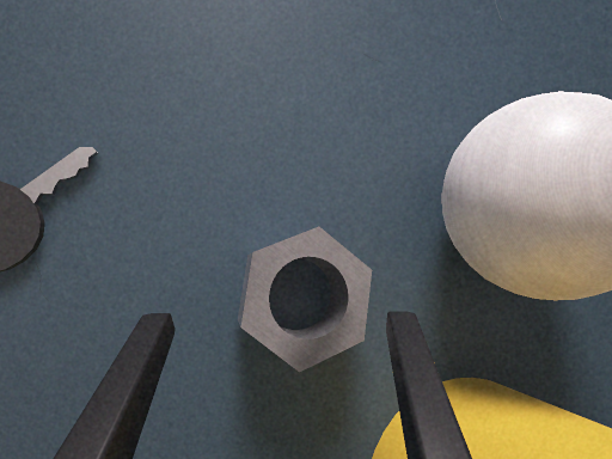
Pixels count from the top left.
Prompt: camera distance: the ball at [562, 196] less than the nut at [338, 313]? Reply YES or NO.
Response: YES.

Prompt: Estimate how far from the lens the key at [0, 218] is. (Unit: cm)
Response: 12.5 centimetres.

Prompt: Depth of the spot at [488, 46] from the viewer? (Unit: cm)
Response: 17.3 centimetres.

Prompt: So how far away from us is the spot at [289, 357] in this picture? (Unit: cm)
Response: 12.2 centimetres.

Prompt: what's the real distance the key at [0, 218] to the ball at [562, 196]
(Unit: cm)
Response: 15.9 centimetres.

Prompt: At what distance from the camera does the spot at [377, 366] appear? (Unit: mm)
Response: 148 millimetres.

